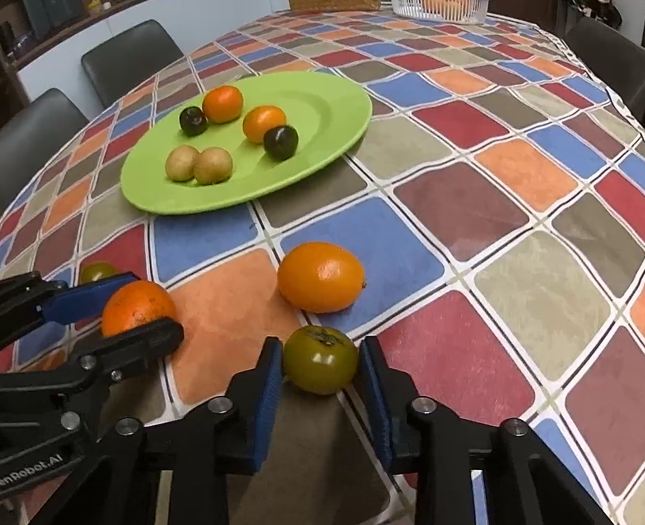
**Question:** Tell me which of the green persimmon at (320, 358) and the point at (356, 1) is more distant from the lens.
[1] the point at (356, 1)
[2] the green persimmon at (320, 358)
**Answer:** [1]

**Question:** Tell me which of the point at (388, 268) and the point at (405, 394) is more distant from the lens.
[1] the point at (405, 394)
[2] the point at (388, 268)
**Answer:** [2]

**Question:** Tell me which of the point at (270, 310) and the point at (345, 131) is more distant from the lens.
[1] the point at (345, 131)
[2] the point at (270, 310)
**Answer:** [1]

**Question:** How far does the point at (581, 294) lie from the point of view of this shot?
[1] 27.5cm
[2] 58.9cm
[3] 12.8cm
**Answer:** [3]

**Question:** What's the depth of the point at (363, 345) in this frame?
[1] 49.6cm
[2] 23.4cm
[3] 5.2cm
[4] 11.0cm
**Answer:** [4]

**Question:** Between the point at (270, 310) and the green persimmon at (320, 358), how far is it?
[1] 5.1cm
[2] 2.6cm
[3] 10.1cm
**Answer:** [1]

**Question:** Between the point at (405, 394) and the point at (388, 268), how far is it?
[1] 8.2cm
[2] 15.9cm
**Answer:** [1]

